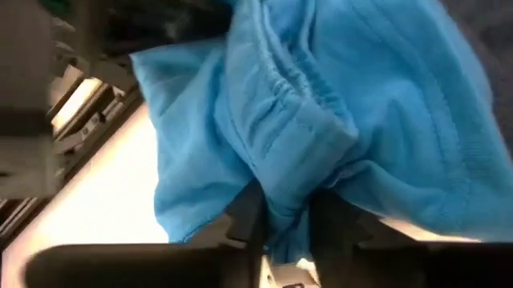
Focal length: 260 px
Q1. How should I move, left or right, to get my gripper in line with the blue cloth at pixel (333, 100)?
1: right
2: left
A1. 1

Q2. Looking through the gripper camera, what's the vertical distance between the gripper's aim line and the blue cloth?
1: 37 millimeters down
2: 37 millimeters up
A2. 2

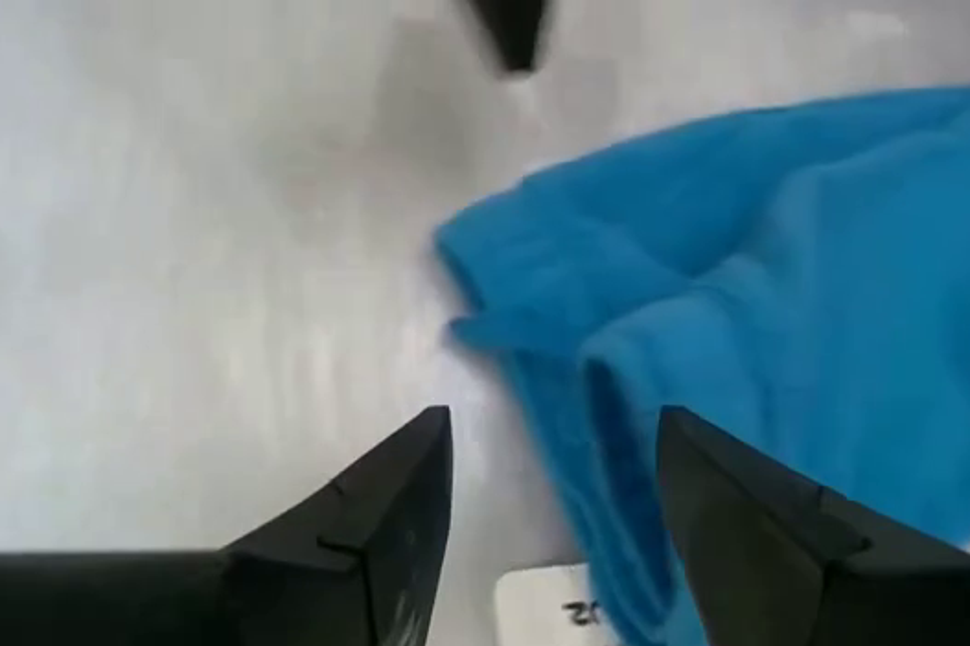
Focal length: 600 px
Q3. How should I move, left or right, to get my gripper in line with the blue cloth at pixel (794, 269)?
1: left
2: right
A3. 2

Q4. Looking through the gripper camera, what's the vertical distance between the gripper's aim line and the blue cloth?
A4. 12 millimeters up

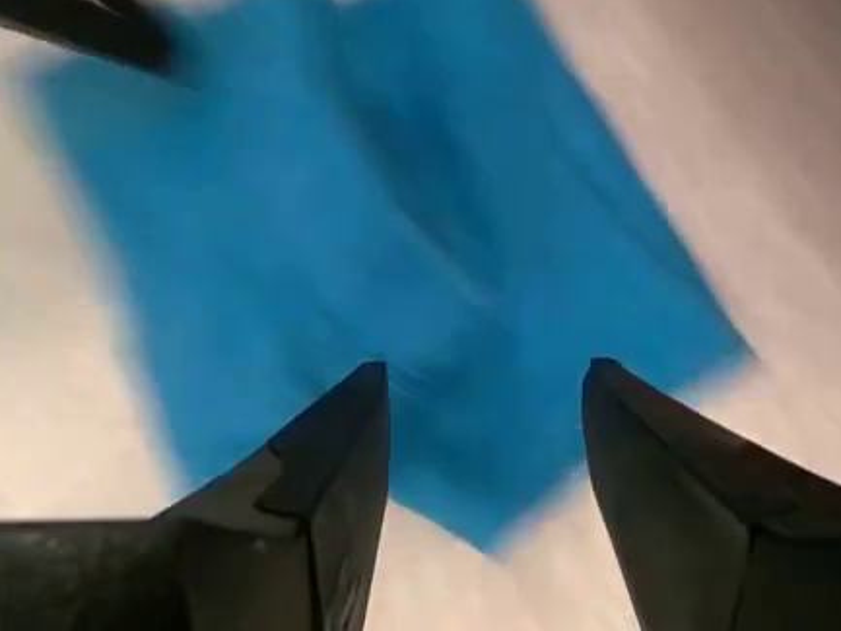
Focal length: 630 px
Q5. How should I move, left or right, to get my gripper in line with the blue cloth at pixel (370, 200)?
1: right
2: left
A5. 2

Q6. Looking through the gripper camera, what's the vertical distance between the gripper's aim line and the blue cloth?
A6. 10 millimeters up

